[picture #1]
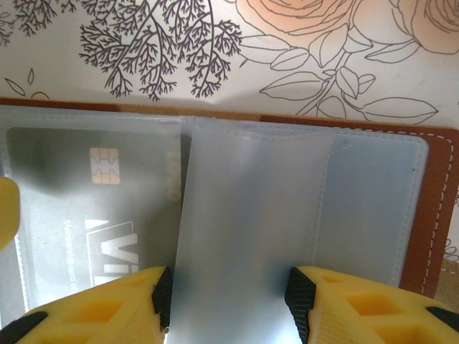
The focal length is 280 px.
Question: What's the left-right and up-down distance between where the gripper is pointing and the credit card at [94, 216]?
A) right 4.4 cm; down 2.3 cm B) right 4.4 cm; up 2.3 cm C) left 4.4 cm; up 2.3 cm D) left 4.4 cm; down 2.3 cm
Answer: C)

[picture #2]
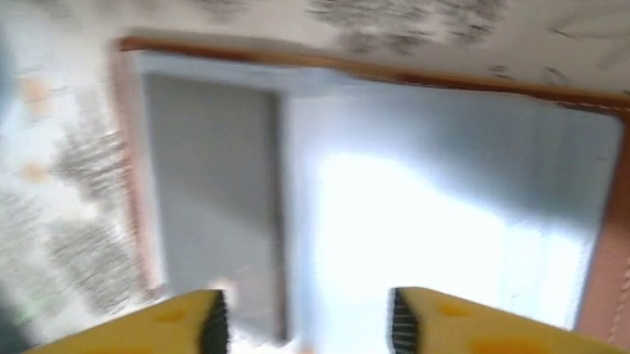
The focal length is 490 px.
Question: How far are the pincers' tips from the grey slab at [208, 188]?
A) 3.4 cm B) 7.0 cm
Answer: B)

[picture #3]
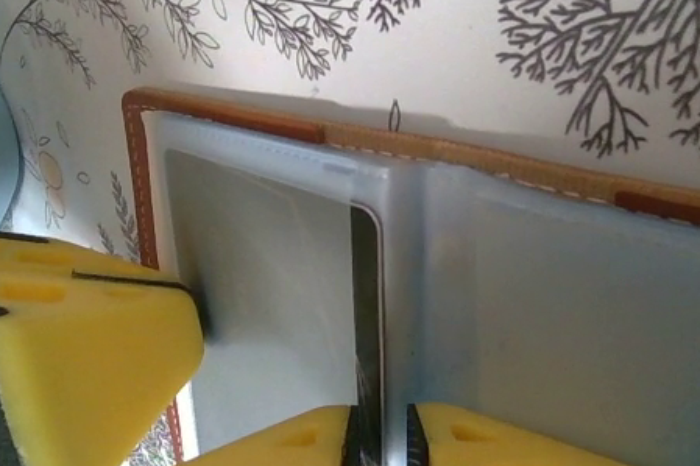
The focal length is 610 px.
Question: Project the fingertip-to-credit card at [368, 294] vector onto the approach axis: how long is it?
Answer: 0.8 cm

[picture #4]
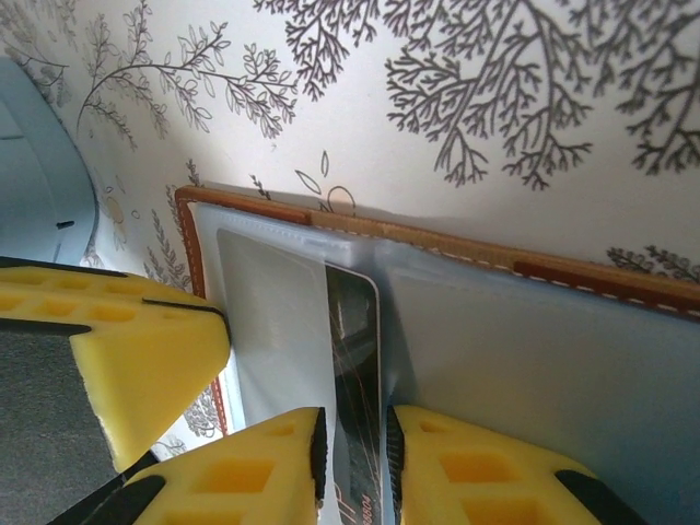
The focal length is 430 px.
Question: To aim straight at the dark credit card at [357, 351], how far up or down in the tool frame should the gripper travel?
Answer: up 1.6 cm

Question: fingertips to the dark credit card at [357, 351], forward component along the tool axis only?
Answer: 0.5 cm

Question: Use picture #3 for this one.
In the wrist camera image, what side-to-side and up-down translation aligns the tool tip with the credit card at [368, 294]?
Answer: left 0.2 cm; up 2.0 cm

